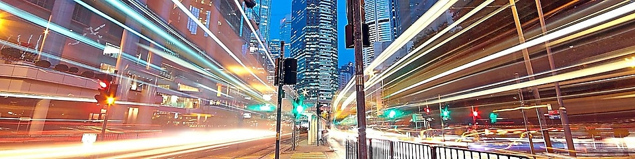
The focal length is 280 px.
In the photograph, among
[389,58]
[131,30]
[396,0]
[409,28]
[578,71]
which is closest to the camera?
[578,71]

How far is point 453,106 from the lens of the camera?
2261 cm

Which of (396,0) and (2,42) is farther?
(396,0)

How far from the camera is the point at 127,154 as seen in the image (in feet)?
42.5

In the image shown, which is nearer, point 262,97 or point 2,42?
point 2,42

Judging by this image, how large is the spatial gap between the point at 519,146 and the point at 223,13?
3117 cm

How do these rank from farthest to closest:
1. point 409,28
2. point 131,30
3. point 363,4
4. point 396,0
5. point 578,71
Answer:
point 396,0, point 131,30, point 409,28, point 578,71, point 363,4

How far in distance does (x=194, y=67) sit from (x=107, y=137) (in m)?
9.34

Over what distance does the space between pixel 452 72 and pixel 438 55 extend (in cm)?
352

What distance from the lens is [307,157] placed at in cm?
1146

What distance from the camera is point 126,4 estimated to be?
44.4 feet

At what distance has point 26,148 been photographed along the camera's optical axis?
11.5 meters

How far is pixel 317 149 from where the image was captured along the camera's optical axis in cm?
1573

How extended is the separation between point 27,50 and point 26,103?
3300 millimetres

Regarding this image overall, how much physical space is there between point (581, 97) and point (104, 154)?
1900cm

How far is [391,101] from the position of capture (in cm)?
2770

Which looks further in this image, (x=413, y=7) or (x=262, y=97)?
(x=262, y=97)

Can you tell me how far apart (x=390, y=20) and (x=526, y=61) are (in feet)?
83.9

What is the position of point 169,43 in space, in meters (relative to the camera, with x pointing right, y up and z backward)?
(-10.21, 2.49, -19.53)

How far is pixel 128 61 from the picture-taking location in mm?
21359

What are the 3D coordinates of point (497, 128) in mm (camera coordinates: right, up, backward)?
(11998, -3248, -18891)

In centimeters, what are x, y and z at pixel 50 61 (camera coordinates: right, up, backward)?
(-1795, 122, -1902)

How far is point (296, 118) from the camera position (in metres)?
17.0
